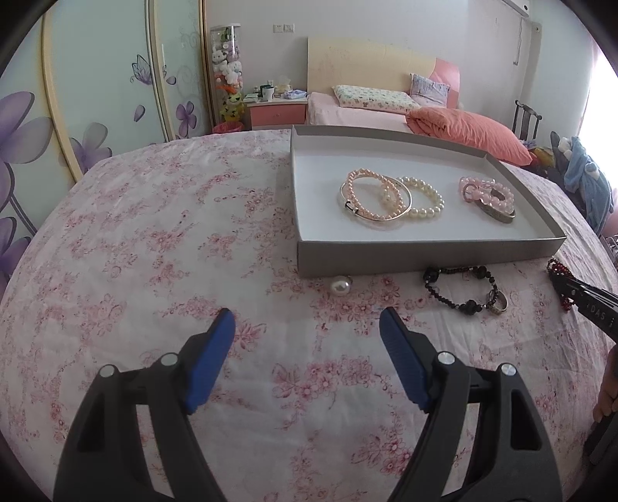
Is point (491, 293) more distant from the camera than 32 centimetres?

No.

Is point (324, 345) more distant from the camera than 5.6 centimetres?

Yes.

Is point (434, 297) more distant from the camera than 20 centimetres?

No.

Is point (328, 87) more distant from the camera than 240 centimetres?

No.

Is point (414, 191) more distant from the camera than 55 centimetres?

No.

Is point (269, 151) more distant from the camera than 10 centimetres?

Yes.

